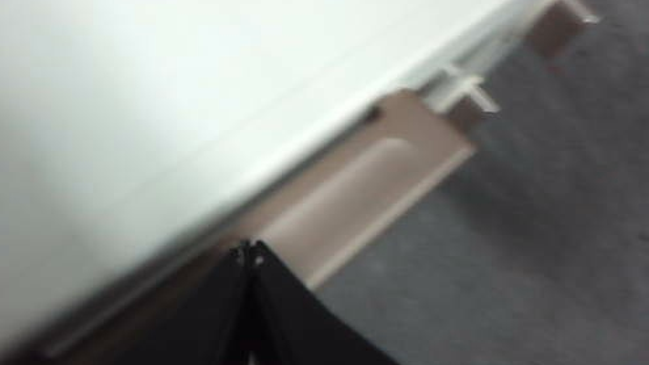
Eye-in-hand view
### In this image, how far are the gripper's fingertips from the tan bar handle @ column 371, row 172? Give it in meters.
0.052 meters

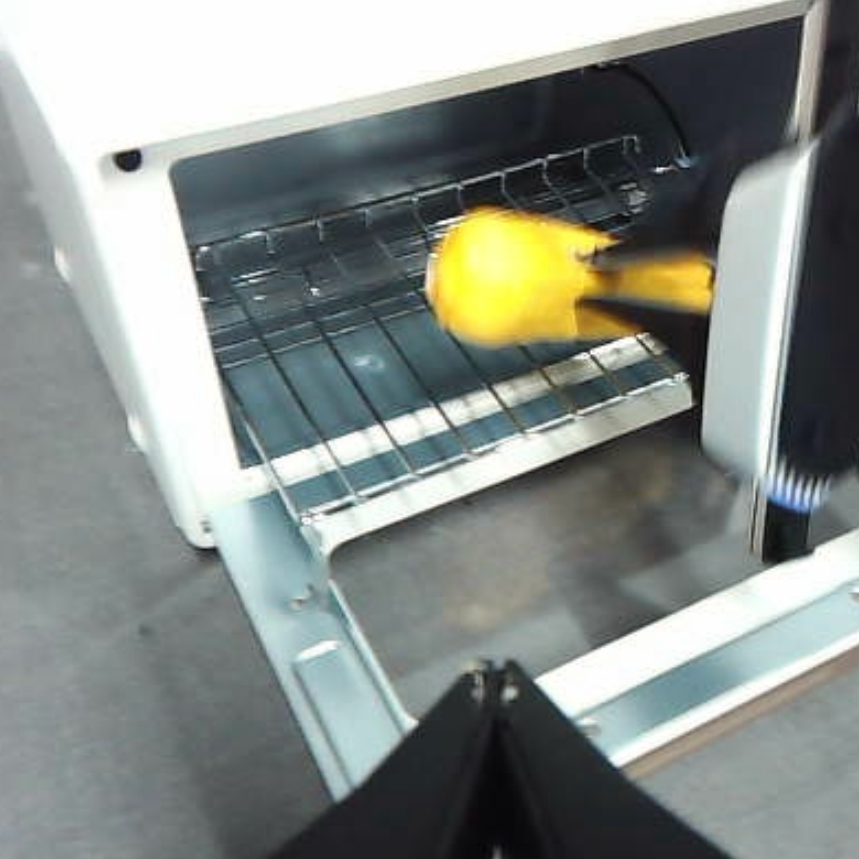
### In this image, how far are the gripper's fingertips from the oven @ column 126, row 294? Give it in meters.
0.225 meters

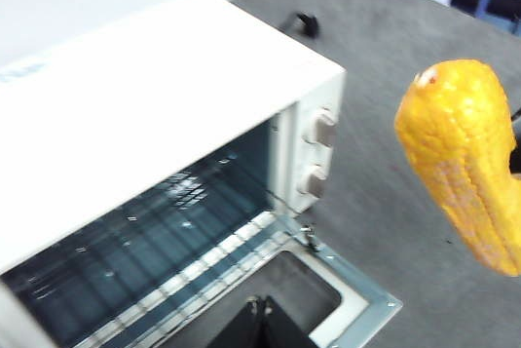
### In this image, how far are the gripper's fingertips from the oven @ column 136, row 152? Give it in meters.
0.248 meters

